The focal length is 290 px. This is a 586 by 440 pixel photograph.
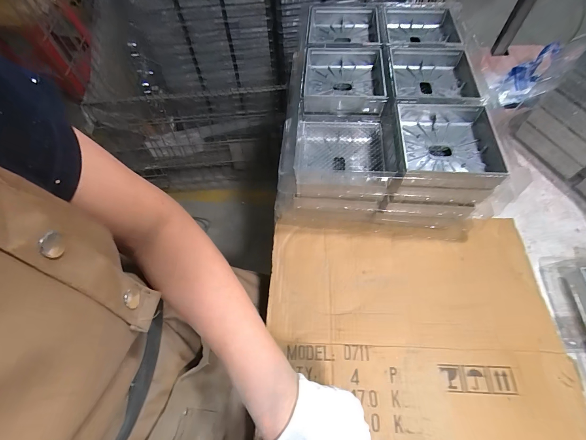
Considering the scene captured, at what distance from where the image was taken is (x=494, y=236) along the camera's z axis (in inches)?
19.59

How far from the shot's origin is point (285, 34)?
1.052 m

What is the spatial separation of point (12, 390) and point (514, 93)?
94.5 cm

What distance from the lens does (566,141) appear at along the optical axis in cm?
53.8

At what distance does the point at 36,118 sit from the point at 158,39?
113.1 cm

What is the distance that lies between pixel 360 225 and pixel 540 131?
418 mm

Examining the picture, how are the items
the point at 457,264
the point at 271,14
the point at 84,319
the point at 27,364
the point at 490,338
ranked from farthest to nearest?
the point at 271,14 > the point at 457,264 > the point at 490,338 > the point at 84,319 > the point at 27,364

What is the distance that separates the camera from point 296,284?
46.6 cm

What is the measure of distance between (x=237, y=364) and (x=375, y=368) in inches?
9.26

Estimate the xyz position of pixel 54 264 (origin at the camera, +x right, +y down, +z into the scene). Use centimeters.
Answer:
(-13.9, 2.6, 16.6)

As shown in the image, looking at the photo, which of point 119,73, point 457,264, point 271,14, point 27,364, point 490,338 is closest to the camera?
point 27,364

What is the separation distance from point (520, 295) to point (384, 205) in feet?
0.844

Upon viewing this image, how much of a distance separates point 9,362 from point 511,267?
600 mm

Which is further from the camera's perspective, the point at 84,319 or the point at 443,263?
the point at 443,263

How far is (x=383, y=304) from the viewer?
0.443 meters

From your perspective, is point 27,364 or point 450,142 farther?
point 450,142

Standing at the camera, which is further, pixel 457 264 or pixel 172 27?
pixel 172 27

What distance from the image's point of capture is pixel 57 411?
15.4 centimetres

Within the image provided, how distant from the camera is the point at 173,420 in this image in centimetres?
31.7

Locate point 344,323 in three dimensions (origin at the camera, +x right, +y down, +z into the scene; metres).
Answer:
(0.077, 0.156, 0.432)

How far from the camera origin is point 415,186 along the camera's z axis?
1.352ft

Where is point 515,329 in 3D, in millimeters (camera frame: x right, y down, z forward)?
(328, 162, 421)

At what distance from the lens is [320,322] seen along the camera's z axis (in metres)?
0.435
